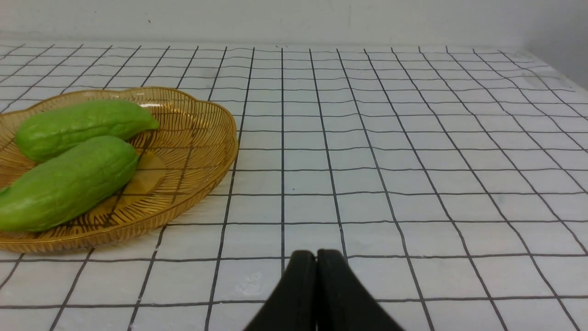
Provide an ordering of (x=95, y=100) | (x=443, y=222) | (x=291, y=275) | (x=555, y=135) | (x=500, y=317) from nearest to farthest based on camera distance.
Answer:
(x=291, y=275) < (x=500, y=317) < (x=443, y=222) < (x=95, y=100) < (x=555, y=135)

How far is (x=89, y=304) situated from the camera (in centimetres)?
27.4

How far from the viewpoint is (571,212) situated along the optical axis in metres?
0.37

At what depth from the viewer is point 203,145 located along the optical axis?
43.1 centimetres

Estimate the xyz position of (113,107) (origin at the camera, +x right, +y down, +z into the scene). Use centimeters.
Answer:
(-18.8, -6.5, 41.7)

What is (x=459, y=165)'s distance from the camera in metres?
0.43

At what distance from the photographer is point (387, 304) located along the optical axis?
0.28 meters

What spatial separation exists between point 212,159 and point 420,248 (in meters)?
0.21

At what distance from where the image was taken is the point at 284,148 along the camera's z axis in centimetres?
44.5

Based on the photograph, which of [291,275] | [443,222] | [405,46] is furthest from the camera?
[405,46]

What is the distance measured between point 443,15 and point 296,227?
1.798 ft

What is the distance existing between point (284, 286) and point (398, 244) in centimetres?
25.1

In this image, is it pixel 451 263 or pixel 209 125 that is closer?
pixel 451 263

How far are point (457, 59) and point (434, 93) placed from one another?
16.4 centimetres

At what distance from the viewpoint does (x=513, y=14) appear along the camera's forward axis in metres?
0.72

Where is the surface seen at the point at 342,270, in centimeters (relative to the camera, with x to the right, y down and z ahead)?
(1.0, 2.3, 10.1)

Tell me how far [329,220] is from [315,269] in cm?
25.0

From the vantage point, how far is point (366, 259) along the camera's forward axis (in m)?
0.31

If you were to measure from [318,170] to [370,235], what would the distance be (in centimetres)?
9.9

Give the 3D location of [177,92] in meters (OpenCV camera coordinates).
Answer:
(-0.138, -0.088, 0.460)

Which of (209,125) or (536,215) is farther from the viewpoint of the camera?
(209,125)

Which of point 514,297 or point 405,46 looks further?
point 405,46

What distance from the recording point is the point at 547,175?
415 mm
